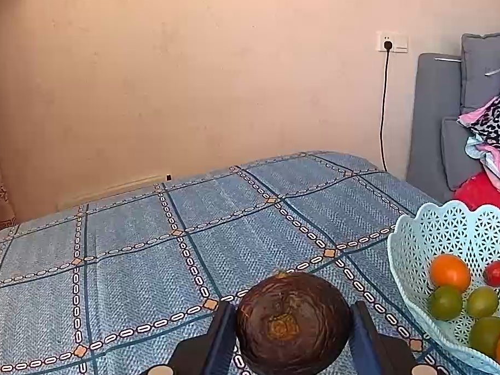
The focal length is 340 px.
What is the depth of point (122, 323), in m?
0.26
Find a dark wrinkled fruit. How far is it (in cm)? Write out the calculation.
Location: (294, 318)
Opposite edges: (244, 357), (340, 293)
Apparent size = sqrt((340 - 244)^2 + (357 - 293)^2) = 115 px
Real size: about 4.0 cm
Distance from the camera = focal length * real size / apparent size = 340 * 4.0 / 115 = 11.8 cm
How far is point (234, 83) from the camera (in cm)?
106.7
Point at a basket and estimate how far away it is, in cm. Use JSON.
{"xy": [483, 236], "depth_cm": 31.9}
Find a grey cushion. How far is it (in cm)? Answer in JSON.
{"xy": [458, 163], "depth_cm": 136.0}
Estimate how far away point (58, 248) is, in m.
0.35
